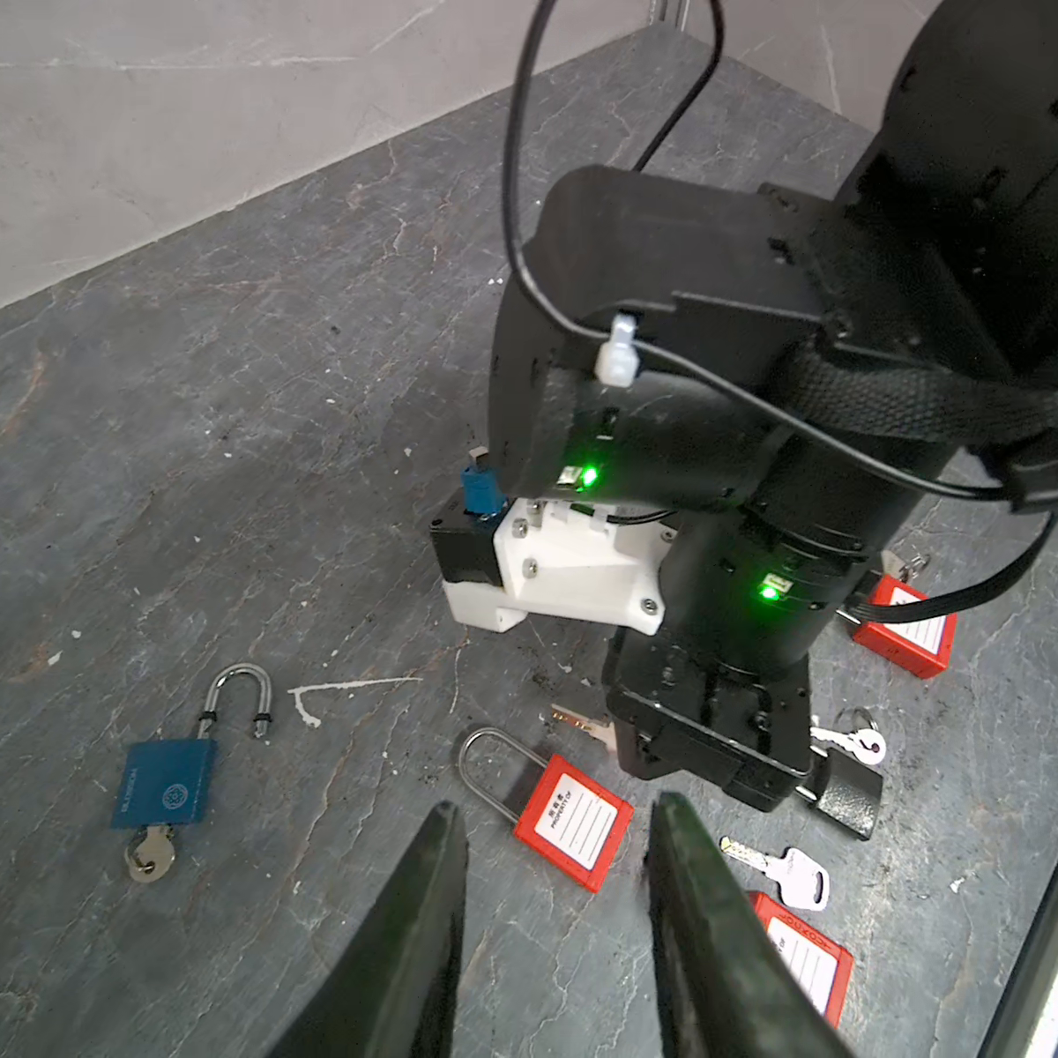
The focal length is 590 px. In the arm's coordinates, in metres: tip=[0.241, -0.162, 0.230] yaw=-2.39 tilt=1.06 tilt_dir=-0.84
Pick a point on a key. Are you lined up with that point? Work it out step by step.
Key: at (152, 858)
Spot straight below the gripper: (531, 901)
Gap right in the picture ≈ -0.172 m
Gap up in the picture ≈ 0.016 m
Picture right, in the arm's axes = (cos(yaw), sin(yaw)) = (cos(-2.39), sin(-2.39)) = (-0.731, -0.683)
Picture up, in the arm's axes = (-sin(yaw), cos(yaw)) = (0.683, -0.731)
Move = gap right × picture right + gap up × picture up = -0.172 × (-0.731, -0.683) + 0.016 × (0.683, -0.731) = (0.137, 0.106) m
Target = tip + move = (0.241, -0.162) + (0.137, 0.106) = (0.378, -0.056) m
Length of the move = √(0.137² + 0.106²) = 0.173 m
Lined up (within 0.02 m)? 0.173 ≥ 0.02, so no
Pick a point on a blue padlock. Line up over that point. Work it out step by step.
Blue padlock: at (165, 782)
Spot straight below the gripper: (531, 901)
Gap right in the picture ≈ -0.172 m
Gap up in the picture ≈ 0.044 m
Picture right, in the arm's axes = (cos(yaw), sin(yaw)) = (cos(-2.39), sin(-2.39)) = (-0.731, -0.683)
Picture up, in the arm's axes = (-sin(yaw), cos(yaw)) = (0.683, -0.731)
Move = gap right × picture right + gap up × picture up = -0.172 × (-0.731, -0.683) + 0.044 × (0.683, -0.731) = (0.156, 0.085) m
Target = tip + move = (0.241, -0.162) + (0.156, 0.085) = (0.397, -0.077) m
Length of the move = √(0.156² + 0.085²) = 0.178 m
Already lined up (within 0.02 m)? 0.178 ≥ 0.02, so no
